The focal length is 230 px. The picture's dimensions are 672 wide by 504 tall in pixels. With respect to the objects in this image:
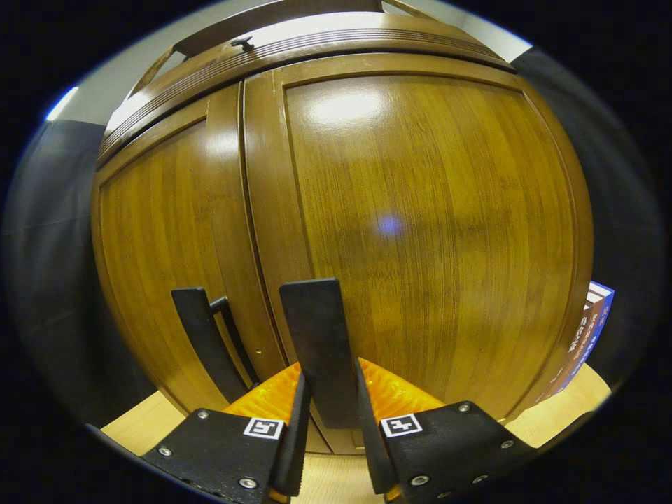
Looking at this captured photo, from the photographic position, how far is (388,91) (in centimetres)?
11.7

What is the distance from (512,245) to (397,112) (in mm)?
134

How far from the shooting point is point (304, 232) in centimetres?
13.5

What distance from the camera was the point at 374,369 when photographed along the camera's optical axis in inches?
4.68

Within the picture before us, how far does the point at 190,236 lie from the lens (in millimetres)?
147

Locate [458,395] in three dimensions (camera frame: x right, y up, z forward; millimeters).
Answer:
(127, -162, 156)

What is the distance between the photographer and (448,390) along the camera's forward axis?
0.155 m

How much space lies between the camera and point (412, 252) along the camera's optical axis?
0.448 feet

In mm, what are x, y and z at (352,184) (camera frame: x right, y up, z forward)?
(10, 47, 132)

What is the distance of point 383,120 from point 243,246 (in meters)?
0.131

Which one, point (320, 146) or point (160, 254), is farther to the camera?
point (160, 254)

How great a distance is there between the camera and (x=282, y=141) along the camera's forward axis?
124mm

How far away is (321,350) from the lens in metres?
0.110

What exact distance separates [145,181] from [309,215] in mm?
170

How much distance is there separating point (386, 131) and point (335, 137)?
0.034 metres

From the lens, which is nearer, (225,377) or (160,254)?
(225,377)

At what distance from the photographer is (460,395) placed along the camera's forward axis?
0.156 meters

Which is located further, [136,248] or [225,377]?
[136,248]

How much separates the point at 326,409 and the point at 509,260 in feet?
0.575

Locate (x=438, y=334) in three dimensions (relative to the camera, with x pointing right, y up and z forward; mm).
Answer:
(78, -70, 145)

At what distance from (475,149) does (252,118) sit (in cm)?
15.7
